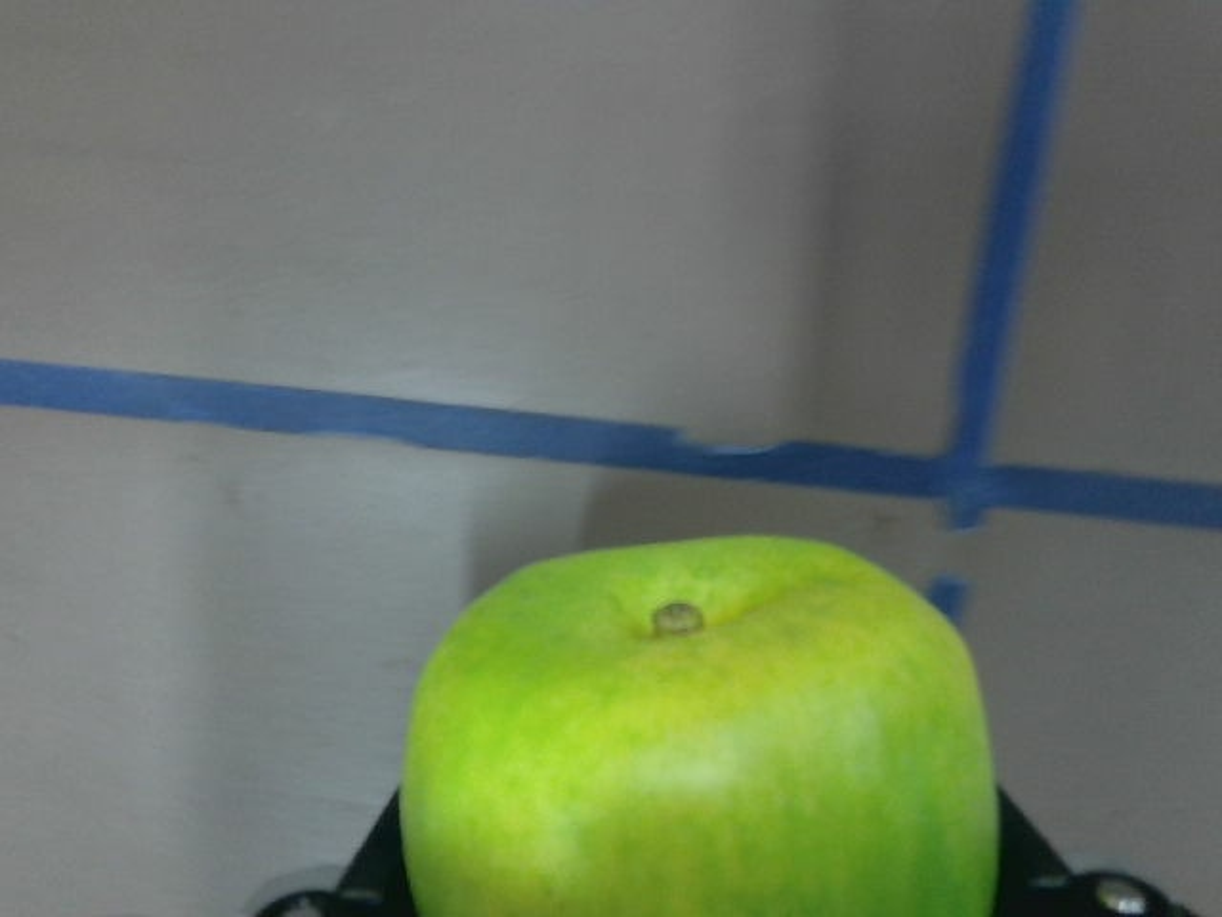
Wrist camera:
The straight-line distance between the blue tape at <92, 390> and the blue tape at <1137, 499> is 23.0 centimeters.
